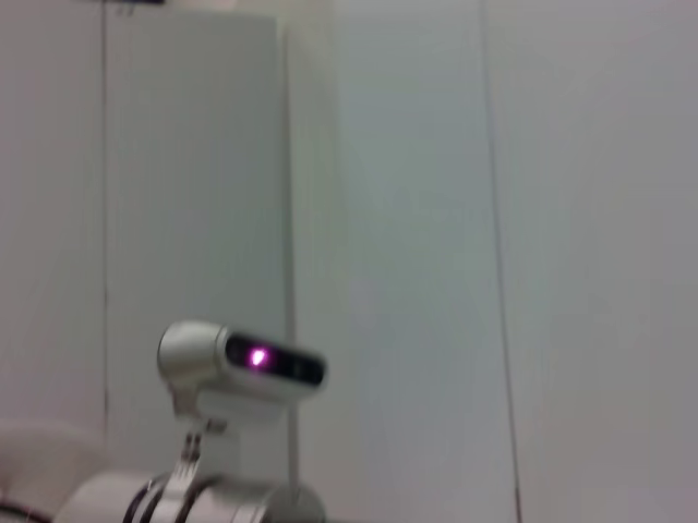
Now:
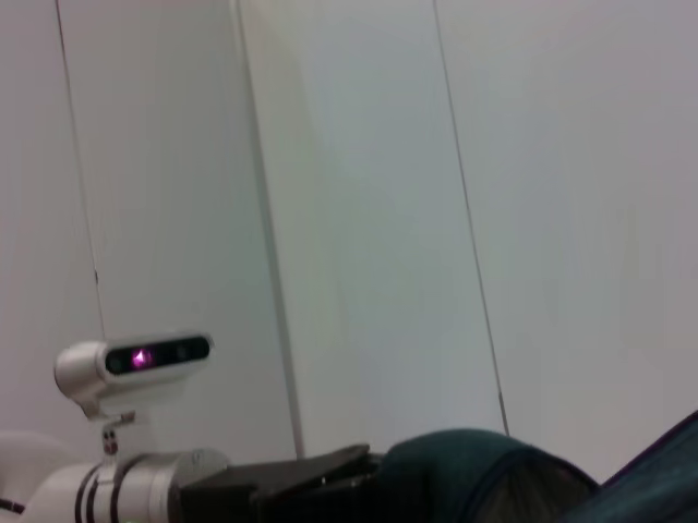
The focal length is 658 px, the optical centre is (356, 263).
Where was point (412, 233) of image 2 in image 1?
[437, 297]
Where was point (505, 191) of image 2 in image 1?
[546, 263]
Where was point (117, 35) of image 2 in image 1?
[155, 62]
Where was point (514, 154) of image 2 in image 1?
[559, 223]
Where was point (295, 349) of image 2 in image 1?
[302, 402]
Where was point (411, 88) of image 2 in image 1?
[450, 141]
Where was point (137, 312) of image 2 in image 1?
[142, 346]
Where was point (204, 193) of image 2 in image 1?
[226, 229]
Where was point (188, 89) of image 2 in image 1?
[221, 123]
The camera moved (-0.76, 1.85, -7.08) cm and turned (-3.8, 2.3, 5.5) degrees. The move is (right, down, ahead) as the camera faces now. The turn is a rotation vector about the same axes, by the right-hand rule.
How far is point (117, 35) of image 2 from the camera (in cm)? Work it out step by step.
Same point in image 1: (155, 62)
Lens distortion: small
Corrected for the turn = (155, 62) rotated by (3.8, -2.3, -5.5) degrees = (100, 33)
Shift in x = 100 − 117 = -17 px
Pixels from centre = 100 − 356 = -256 px
Depth = (focal length × move right − pixels from centre × move ahead) ÷ shift = (658 × (-0.76) − (-256) × (-7.08)) ÷ (-17) = (-500.08 − 1812.48) ÷ (-17) = -2312.56 ÷ (-17) = 136.0 cm
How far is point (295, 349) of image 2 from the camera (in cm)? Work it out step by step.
Same point in image 1: (302, 402)
Lens distortion: small
Corrected for the turn = (302, 402) rotated by (3.8, -2.3, -5.5) degrees = (288, 363)
Shift in y = 363 − 349 = 14 px
Pixels from centre = 363 − 263 = 100 px
Depth = (focal length × move down − pixels from centre × move ahead) ÷ shift = (658 × 1.85 − 100 × (-7.08)) ÷ 14 = (1217.3 − (-708)) ÷ 14 = 1925.3 ÷ 14 = 137.5 cm
